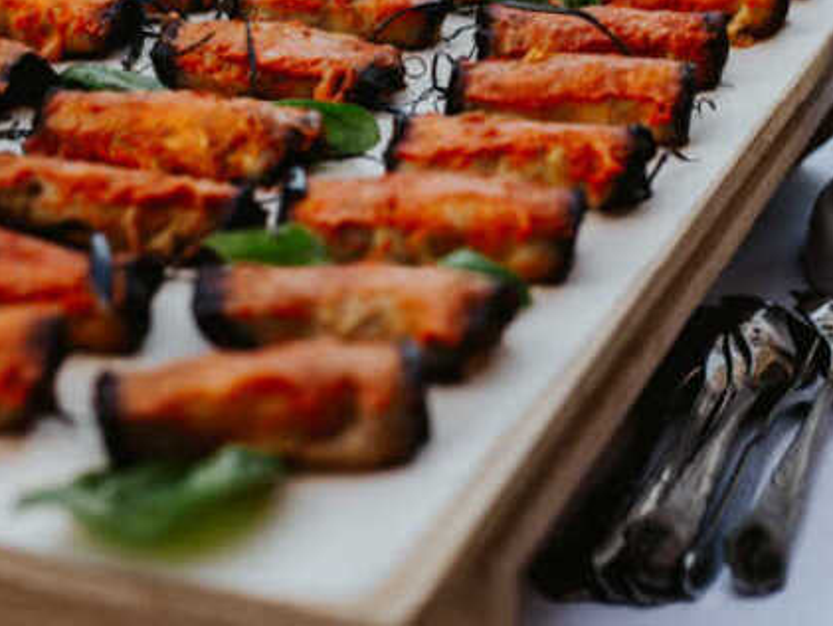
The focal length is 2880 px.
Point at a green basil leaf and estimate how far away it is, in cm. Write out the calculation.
Location: (165, 496)
Edge pixels: (18, 506), (281, 478)
Size in the image = sqrt((281 - 18)^2 + (506 - 478)^2) = 264 px
Actual size ≈ 5.5 cm
Distance = focal length * actual size / size in the image = 2880 * 5.5 / 264 = 60.0 cm
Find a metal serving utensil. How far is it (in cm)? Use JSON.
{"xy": [794, 468], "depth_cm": 69.3}
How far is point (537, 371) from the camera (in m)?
0.657
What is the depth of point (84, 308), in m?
0.663
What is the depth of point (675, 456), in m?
0.693
